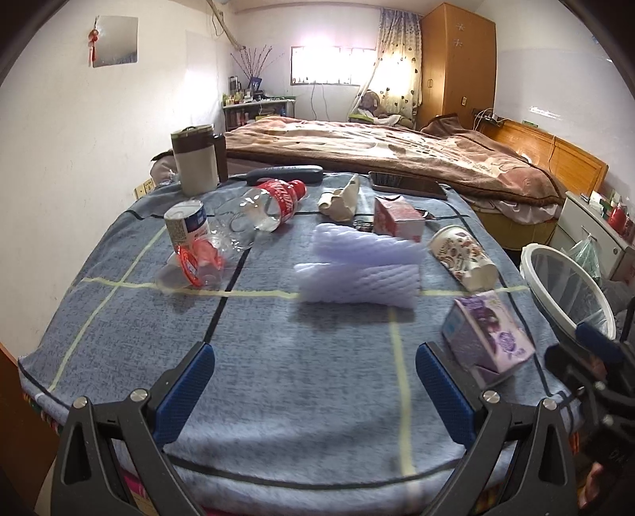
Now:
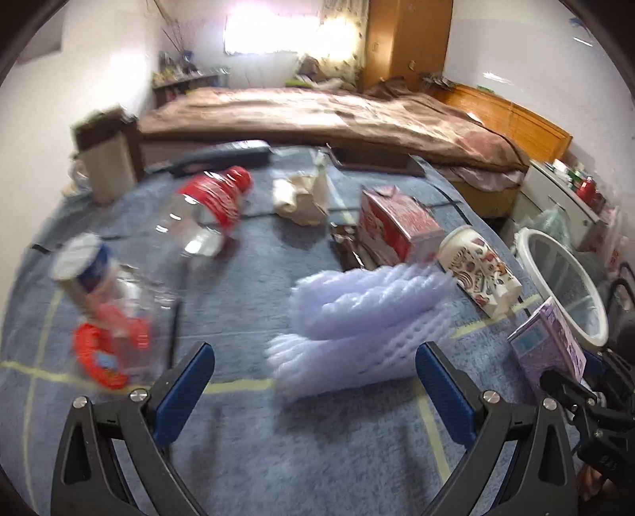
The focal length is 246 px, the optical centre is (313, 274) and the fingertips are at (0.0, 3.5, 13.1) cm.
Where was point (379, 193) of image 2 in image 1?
[386, 198]
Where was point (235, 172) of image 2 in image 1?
[295, 182]
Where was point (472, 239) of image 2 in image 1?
[457, 232]
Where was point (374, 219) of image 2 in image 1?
[381, 215]
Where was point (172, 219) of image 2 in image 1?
[250, 203]
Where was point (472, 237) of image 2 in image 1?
[458, 231]
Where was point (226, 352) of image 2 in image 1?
[270, 276]
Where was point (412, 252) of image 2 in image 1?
[398, 231]
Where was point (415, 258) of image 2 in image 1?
[403, 237]
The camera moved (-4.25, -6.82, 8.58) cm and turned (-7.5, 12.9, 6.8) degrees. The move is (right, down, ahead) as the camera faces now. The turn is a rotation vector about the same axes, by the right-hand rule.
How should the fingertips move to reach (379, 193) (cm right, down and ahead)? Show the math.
Same point in image 1: (386, 198)
Lens distortion: small
With the camera's turn undone = (386, 198) rotated by (7.5, -12.9, -6.8) degrees = (319, 159)
Shift in x = 319 - 379 = -60 px
Pixels from centre = 319 - 313 = 6 px
Depth = (focal length · move right - pixels from centre · move ahead) / shift = (246 · (-4.25) - 6 · 8.58) / (-60) = (-1045.5 - 51.48) / (-60) = -1096.98 / (-60) = 18.3 cm
Right of the camera ≈ 5.2 cm
Down from the camera ≈ -6.4 cm
Offset = (right, down, depth) - fingertips = (5.2, -6.4, 18.3) - (0.0, 3.5, 13.1) = (5.2, -9.9, 5.2) cm
If I closed now, would that point be between the fingertips? no
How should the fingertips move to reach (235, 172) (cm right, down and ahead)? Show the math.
Same point in image 1: (295, 182)
Lens distortion: too large to triangulate
Estimated depth ≈ 22.2 cm
Right of the camera ≈ -7.8 cm
Down from the camera ≈ -10.2 cm
Offset = (right, down, depth) - fingertips = (-7.8, -10.2, 22.2) - (0.0, 3.5, 13.1) = (-7.8, -13.7, 9.1) cm
If I closed now, would that point be between the fingertips? no
